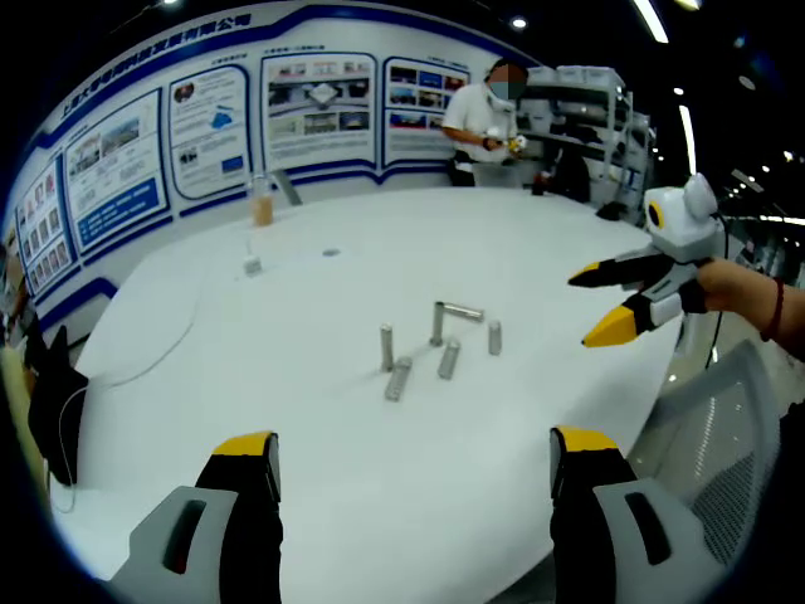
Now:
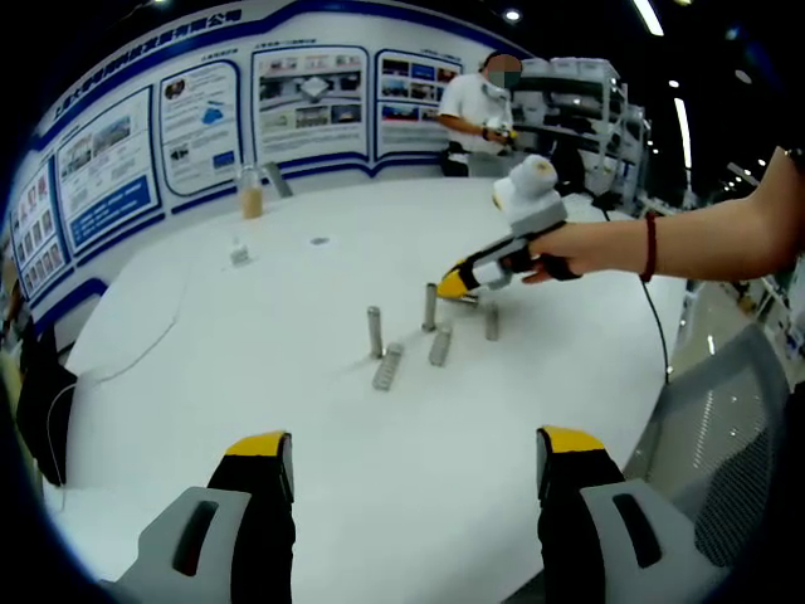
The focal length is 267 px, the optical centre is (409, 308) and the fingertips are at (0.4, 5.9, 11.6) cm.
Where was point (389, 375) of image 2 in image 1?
[399, 387]
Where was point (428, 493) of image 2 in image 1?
[436, 496]
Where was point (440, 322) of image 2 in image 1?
[447, 337]
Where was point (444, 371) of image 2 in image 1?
[451, 383]
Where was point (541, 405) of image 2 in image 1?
[543, 413]
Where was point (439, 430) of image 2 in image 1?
[446, 438]
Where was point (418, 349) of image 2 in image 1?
[426, 362]
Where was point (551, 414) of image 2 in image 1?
[552, 422]
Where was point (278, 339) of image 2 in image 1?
[293, 350]
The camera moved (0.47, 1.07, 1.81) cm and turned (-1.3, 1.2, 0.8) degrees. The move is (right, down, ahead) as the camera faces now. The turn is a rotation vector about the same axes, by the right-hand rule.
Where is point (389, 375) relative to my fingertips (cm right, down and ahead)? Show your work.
Same point in image 1: (399, 387)
Lens distortion: small
With the camera's turn undone = (399, 387) rotated by (1.3, -1.2, -0.8) degrees = (395, 381)
Parallax in x = 395 - 389 = 6 px, too small to triangulate
Estimated depth: about 24.9 cm
Right of the camera: about -1.9 cm
Down from the camera: about 6.4 cm
Offset = (right, down, depth) - fingertips = (-1.9, 6.4, 24.9) - (0.4, 5.9, 11.6) = (-2.3, 0.5, 13.3) cm
Between the fingers? no
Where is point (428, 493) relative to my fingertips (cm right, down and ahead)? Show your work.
Same point in image 1: (436, 496)
Lens distortion: too large to triangulate
Estimated depth: about 15.9 cm
Right of the camera: about 1.4 cm
Down from the camera: about 13.4 cm
Offset = (right, down, depth) - fingertips = (1.4, 13.4, 15.9) - (0.4, 5.9, 11.6) = (1.0, 7.5, 4.3) cm
Between the fingers? no
